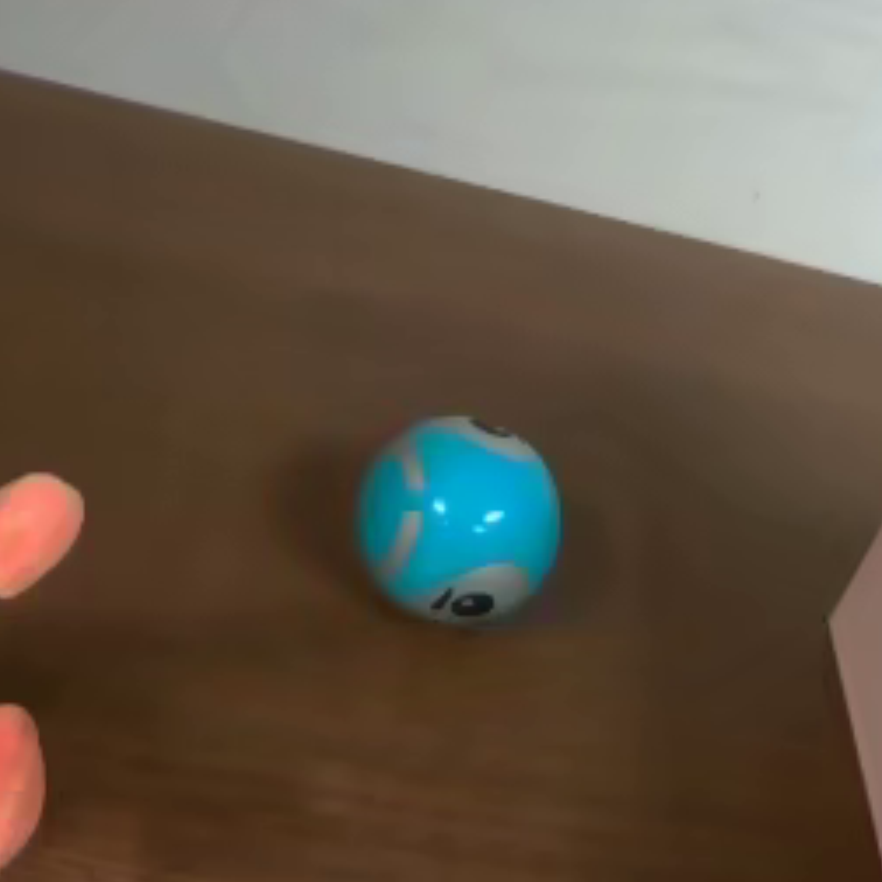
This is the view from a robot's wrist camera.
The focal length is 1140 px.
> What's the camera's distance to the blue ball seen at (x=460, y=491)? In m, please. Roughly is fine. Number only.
0.31
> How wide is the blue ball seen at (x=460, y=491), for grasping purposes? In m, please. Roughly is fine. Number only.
0.06
